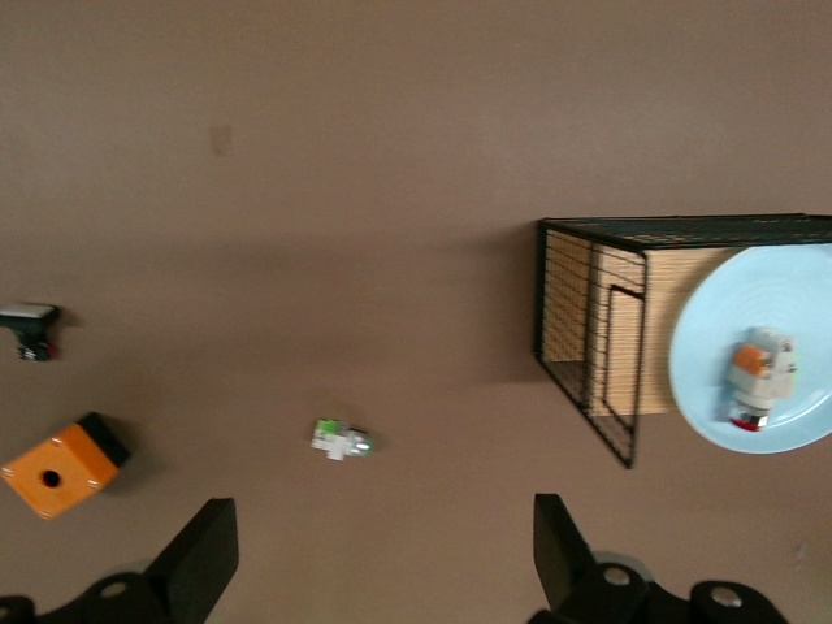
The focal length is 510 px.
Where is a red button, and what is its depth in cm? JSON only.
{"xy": [761, 377], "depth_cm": 40.3}
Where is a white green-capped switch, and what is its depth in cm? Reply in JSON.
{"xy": [341, 441], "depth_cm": 56.1}
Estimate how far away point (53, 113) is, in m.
0.493
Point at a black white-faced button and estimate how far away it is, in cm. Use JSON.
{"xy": [29, 326], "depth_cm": 51.3}
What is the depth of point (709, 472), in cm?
63.0
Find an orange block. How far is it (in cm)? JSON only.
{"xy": [59, 469], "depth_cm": 51.9}
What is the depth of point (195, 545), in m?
0.122
